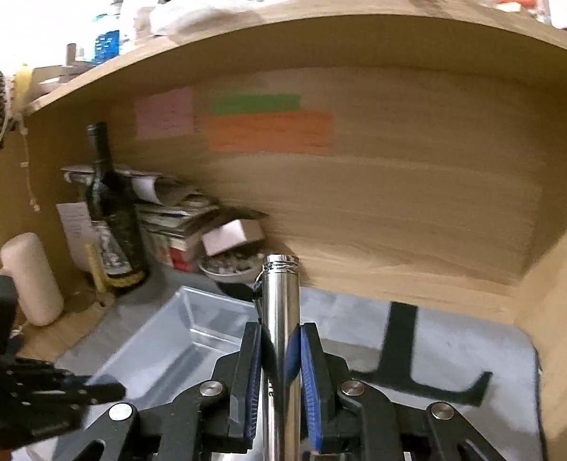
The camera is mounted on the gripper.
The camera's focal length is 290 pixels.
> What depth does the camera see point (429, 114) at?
32.7 cm
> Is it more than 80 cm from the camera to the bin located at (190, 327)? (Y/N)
N
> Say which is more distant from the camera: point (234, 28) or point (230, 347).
point (230, 347)
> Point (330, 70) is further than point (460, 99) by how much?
5.1 cm
